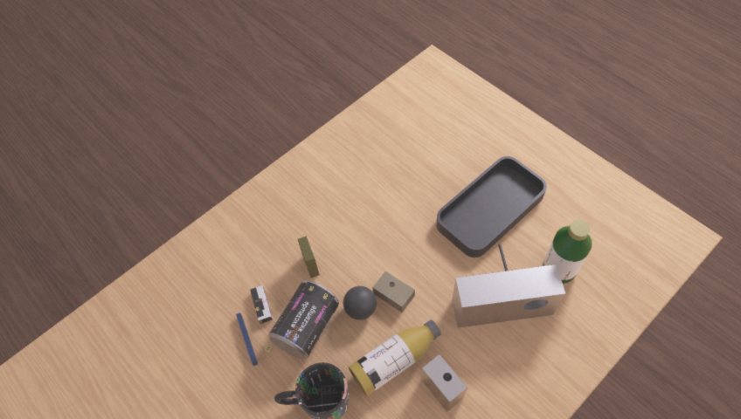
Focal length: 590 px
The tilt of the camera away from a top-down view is 32°.
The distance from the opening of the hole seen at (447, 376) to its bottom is 26 mm.
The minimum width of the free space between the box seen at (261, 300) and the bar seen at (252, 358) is 24 mm.
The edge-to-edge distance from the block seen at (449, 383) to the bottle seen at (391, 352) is 21 mm.
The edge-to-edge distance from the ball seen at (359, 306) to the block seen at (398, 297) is 7 mm.
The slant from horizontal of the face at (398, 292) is 0°.
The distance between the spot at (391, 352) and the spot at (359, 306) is 93 mm.
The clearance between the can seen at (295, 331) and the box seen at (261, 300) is 27 mm.
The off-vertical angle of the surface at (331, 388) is 90°.
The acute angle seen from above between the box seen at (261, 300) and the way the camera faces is 15°.
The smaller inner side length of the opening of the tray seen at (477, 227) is 98 mm.
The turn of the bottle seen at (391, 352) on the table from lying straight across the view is 34°.
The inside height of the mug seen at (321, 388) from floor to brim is 70 mm.
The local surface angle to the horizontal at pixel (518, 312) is 90°.
